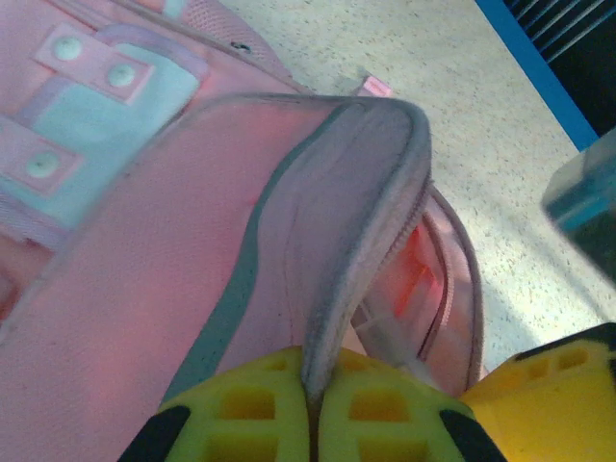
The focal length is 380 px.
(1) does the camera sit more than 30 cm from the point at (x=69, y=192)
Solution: No
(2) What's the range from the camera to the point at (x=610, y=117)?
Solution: 47 cm
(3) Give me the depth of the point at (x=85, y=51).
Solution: 20 cm
